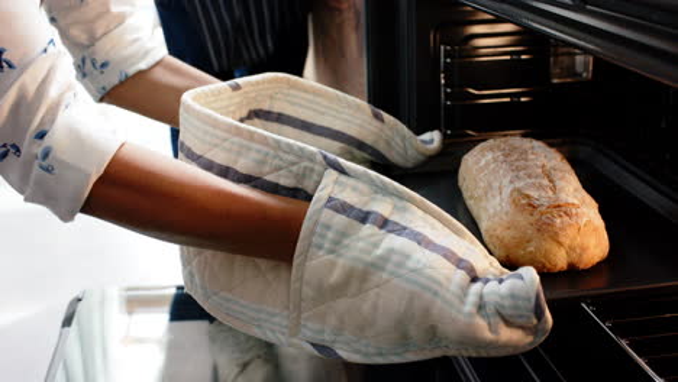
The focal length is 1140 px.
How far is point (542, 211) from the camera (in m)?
1.422
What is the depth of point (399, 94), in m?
1.775
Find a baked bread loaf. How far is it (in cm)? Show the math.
Pixel: (532, 206)
Endpoints: (471, 151), (594, 264)
Span in the image = sqrt((594 - 471)^2 + (264 - 151)^2) = 167 px
True span ≈ 21.1 cm
Distance = focal length * true span / span in the image = 1140 * 21.1 / 167 = 144.0 cm
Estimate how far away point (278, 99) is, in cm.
151.7
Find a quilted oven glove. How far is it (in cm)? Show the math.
Pixel: (348, 233)
Endpoints: (183, 100), (501, 355)
Span in the image = sqrt((501 - 183)^2 + (355 - 100)^2) = 408 px
True span ≈ 41.8 cm
Distance = focal length * true span / span in the image = 1140 * 41.8 / 408 = 116.8 cm
